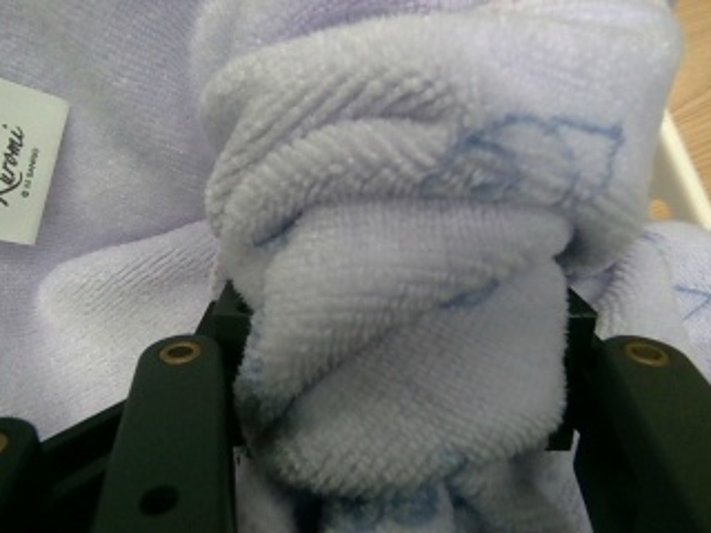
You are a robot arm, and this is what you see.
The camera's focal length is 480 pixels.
Query: Let me know whether the bunched terry seen at [396, 334] is farther from the camera than 4.4 in.
Result: No.
Query: Let me know whether the spot at pixel [327, 196] is farther from the camera than 5 in.
Result: No.
Query: Let me know whether the spot at pixel [643, 363] is farther from the camera than 5 in.
Result: No.
